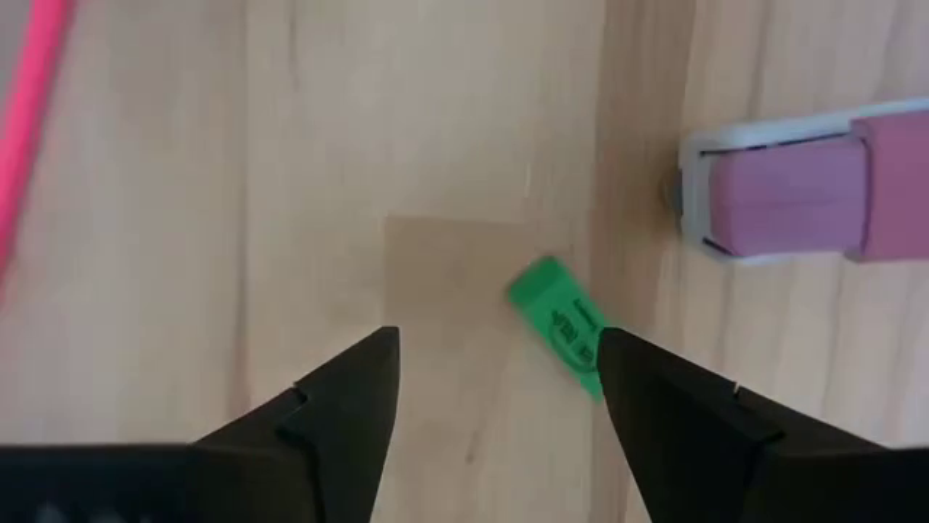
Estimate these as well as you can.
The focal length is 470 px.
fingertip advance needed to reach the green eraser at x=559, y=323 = 1.7 in.
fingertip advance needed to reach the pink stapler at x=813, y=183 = 0.5 in.
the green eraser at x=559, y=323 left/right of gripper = Right.
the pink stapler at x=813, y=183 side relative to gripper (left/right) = Right.
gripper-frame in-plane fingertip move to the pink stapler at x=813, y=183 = Right by 2.8 in, then up by 1.4 in.
